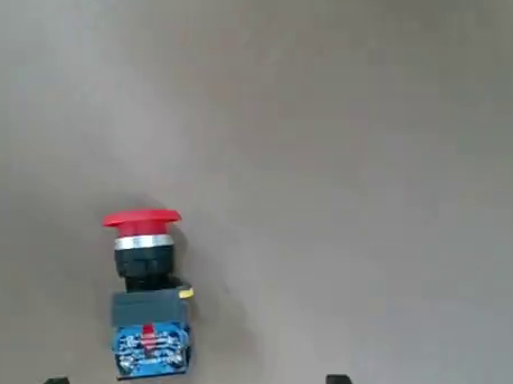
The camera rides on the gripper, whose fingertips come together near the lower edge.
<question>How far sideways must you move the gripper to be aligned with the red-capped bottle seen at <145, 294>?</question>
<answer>0.028m to the left.</answer>
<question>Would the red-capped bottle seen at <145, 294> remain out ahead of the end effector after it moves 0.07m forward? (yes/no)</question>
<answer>No.</answer>
